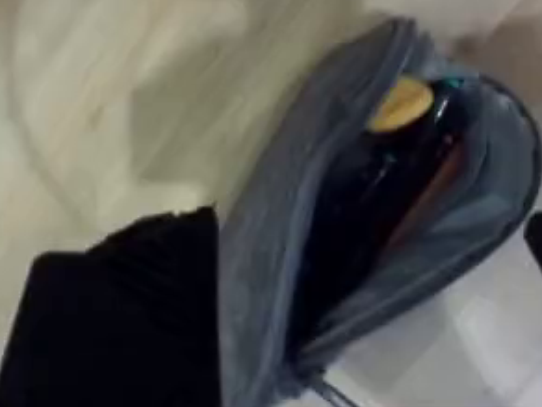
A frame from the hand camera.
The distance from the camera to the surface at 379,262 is 336 mm.
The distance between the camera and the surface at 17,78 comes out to 362 mm.
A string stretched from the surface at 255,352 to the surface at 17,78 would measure 197 mm.
